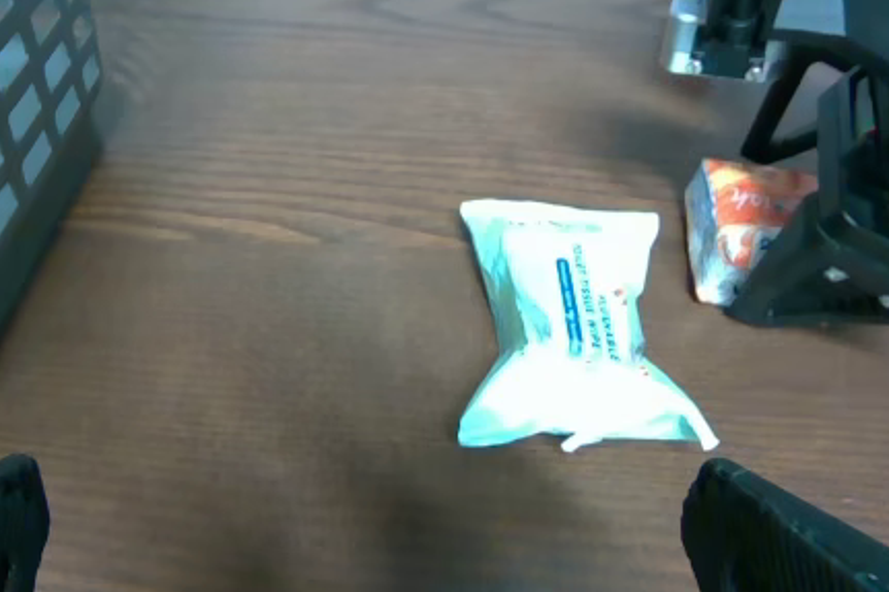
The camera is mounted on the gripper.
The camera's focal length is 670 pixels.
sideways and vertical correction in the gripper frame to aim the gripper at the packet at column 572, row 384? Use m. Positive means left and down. (-0.071, 0.062)
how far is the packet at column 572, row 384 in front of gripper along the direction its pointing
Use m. 0.109
